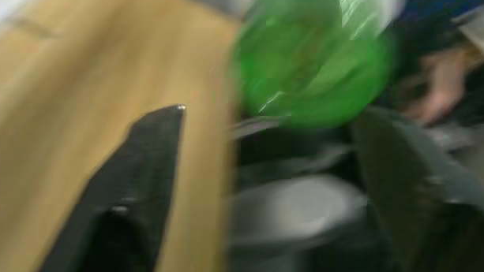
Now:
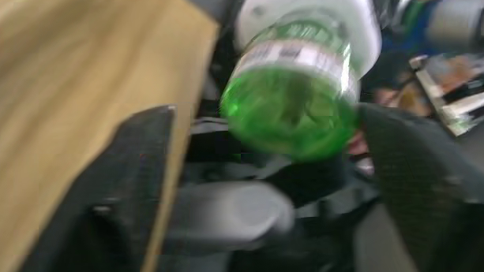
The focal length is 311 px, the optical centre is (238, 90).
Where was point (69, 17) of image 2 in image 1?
[96, 51]
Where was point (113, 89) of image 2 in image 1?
[147, 110]
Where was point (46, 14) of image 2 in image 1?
[75, 52]
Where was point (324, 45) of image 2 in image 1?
moved
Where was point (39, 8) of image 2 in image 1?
[67, 48]
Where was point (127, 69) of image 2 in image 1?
[157, 89]
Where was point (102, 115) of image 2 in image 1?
hidden
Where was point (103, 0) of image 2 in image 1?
[124, 27]
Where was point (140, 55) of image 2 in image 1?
[168, 72]
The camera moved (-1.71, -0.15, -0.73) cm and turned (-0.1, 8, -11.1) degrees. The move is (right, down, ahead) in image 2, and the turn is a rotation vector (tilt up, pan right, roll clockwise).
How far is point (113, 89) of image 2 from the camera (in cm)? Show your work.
Match in image 1: (147, 110)
Lens distortion: small
Corrected for the turn = (147, 110) rotated by (0.1, -8, 11.1) degrees = (96, 87)
Shift in x = 96 - 113 = -17 px
Pixels from centre = 96 - 238 = -142 px
Depth = (focal length · move right - pixels from centre · move ahead) / shift = (311 · (-1.71) - (-142) · (-0.73)) / (-17) = (-531.81 - 103.66) / (-17) = -635.47 / (-17) = 37.4 cm
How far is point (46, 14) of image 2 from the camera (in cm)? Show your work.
Match in image 1: (75, 52)
Lens distortion: small
Corrected for the turn = (75, 52) rotated by (0.1, -8, 11.1) degrees = (27, 10)
Shift in x = 27 - 46 = -19 px
Pixels from centre = 27 - 238 = -211 px
Depth = (focal length · move right - pixels from centre · move ahead) / shift = (311 · (-1.71) - (-211) · (-0.73)) / (-19) = (-531.81 - 154.03) / (-19) = -685.84 / (-19) = 36.1 cm
